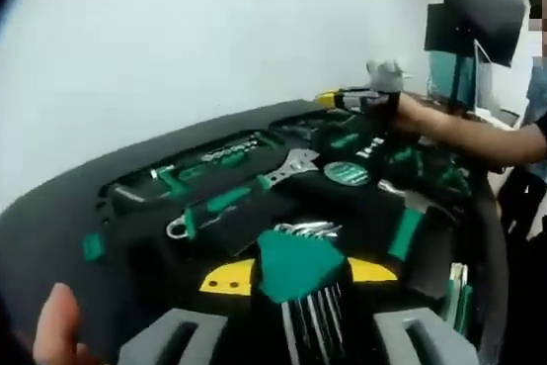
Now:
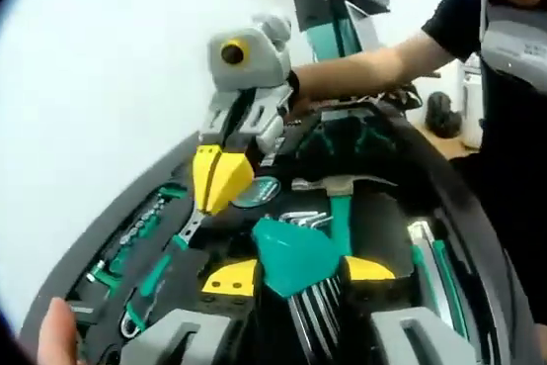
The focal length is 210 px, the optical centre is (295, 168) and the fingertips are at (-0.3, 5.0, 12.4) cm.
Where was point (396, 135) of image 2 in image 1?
[474, 185]
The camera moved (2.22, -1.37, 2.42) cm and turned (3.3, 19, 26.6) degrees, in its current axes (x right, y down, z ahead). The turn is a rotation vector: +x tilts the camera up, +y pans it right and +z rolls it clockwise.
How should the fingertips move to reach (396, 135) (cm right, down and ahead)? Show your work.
Match in image 1: (474, 185)
Lens distortion: too large to triangulate
Depth ≈ 27.9 cm
Right of the camera ≈ 14.7 cm
Down from the camera ≈ -4.9 cm
From the fingertips = (right, down, depth) - fingertips = (14.7, -4.9, 27.9) - (-0.3, 5.0, 12.4) = (15.0, -9.9, 15.5) cm
Between the fingers? no
